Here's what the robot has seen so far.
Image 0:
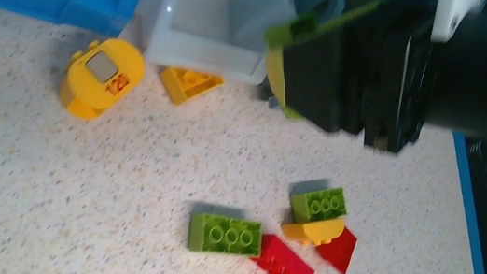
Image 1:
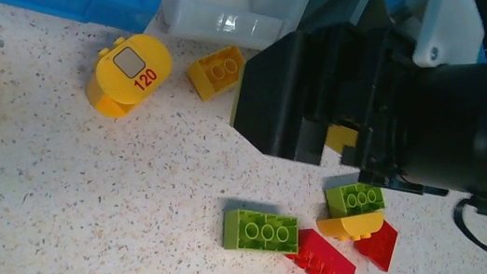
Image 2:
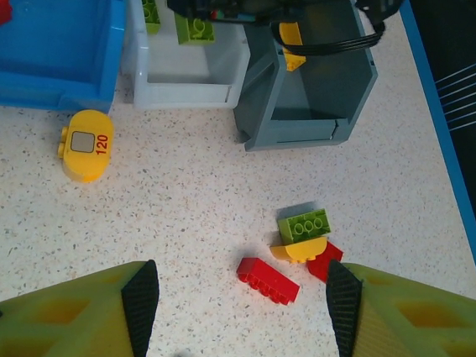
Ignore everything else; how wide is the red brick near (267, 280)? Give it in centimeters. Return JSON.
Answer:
{"result_cm": 3.1}
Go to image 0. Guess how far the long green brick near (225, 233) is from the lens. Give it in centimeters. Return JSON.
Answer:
{"result_cm": 31.0}
